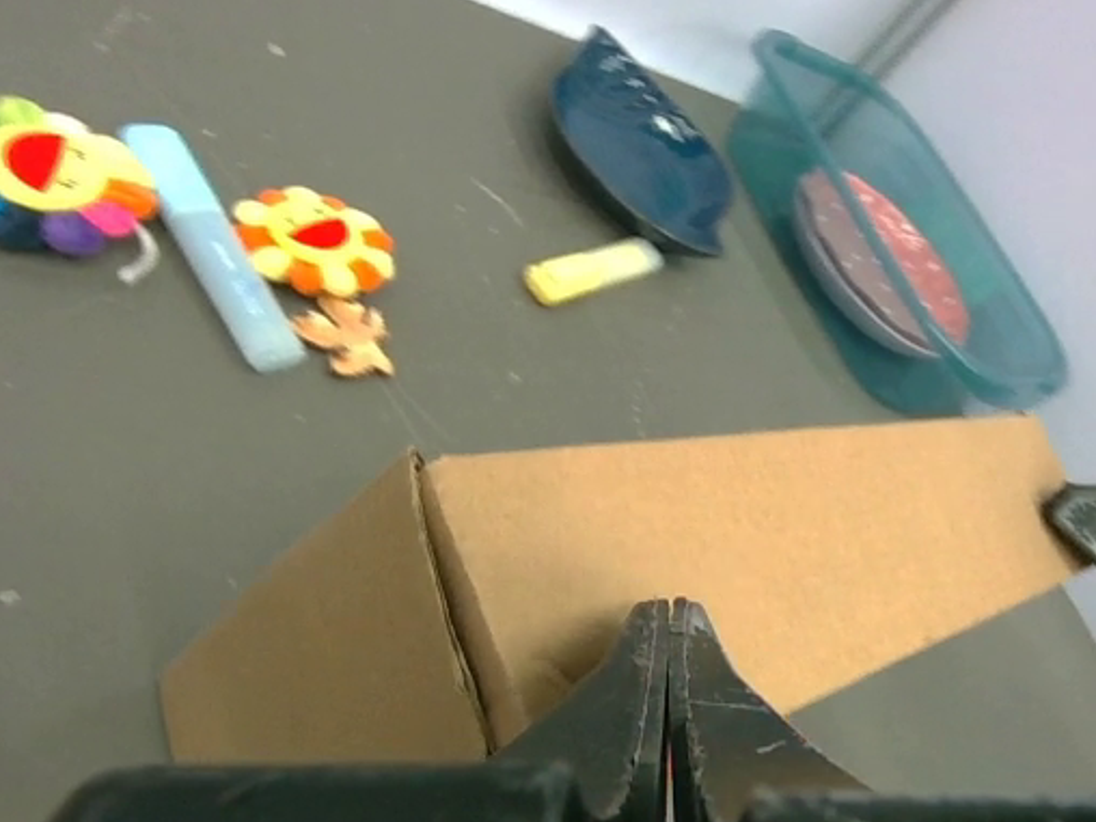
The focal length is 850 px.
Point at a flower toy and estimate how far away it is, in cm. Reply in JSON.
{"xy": [50, 184], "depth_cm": 30.9}
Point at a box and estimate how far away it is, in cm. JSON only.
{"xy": [443, 611], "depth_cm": 13.5}
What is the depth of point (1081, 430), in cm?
74.7
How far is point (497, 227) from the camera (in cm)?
48.4
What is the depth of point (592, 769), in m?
0.08
